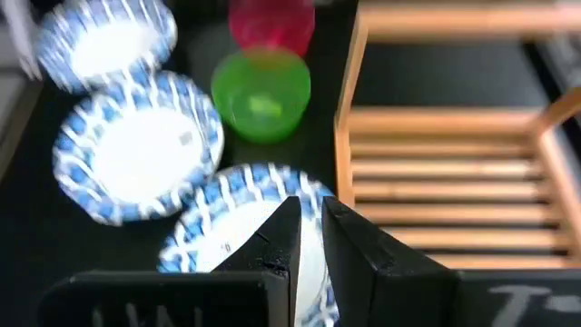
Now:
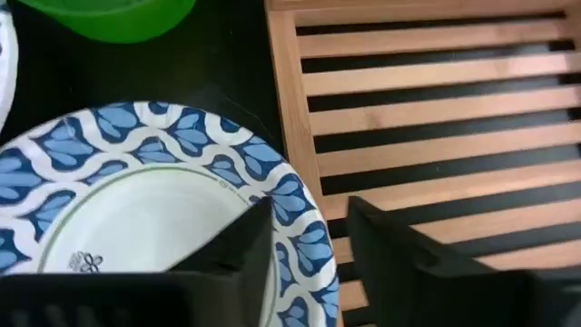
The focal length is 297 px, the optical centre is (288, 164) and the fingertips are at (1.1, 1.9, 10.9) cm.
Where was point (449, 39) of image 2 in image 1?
[446, 148]
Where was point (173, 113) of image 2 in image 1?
[285, 169]
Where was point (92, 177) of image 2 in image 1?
[238, 198]
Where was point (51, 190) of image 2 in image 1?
[221, 201]
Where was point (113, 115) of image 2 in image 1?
[257, 167]
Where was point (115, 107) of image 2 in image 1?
[260, 164]
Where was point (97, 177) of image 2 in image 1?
[240, 198]
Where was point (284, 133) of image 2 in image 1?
[338, 192]
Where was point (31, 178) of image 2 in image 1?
[218, 193]
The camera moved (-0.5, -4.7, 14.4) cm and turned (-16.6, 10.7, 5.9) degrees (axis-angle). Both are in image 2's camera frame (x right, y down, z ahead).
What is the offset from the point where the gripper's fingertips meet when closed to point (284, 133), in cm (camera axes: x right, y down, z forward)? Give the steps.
Same point in image 1: (338, 192)
Lens distortion: small
Without the rotation = (338, 192) rotated by (16.6, -10.7, -5.9) degrees = (280, 103)
Disparity in y = 103 − 133 = -30 px
Pixels from centre = 103 − 164 = -61 px
Depth = (focal length × move down − pixels from centre × move ahead) ÷ disparity = (297 × (-4.7) − (-61) × 14.4) ÷ (-30) = (-1395.9 − (-878.4)) ÷ (-30) = -517.5 ÷ (-30) = 17.2 cm
Right of the camera = (x − centre x) × depth ÷ focal length = (284 − 288) × 17.2 ÷ 297 = -0.2 cm
Down from the camera = (y − centre y) × depth ÷ focal length = (133 − 164) × 17.2 ÷ 297 = -1.8 cm
Offset = (right, down, depth) − fingertips = (-0.2, -1.8, 17.2) − (1.1, 1.9, 10.9) = (-1.3, -3.7, 6.3) cm
Between the fingers? no
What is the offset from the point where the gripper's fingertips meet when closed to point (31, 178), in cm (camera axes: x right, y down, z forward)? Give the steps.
Same point in image 1: (218, 193)
Lens distortion: small
Without the rotation = (218, 193) rotated by (16.6, -10.7, -5.9) degrees = (154, 116)
Disparity in x = 154 − 31 = 123 px
Pixels from centre = 154 − 288 = -134 px
Depth = (focal length × move right − pixels from centre × move ahead) ÷ disparity = (297 × (-0.5) − (-134) × 14.4) ÷ 123 = (-148.5 − (-1929.6)) ÷ 123 = 1781.1 ÷ 123 = 14.5 cm
Right of the camera ≈ -12.8 cm
Down from the camera ≈ 0.7 cm
Offset = (right, down, depth) − fingertips = (-12.8, 0.7, 14.5) − (1.1, 1.9, 10.9) = (-13.9, -1.2, 3.6) cm
Between the fingers? no
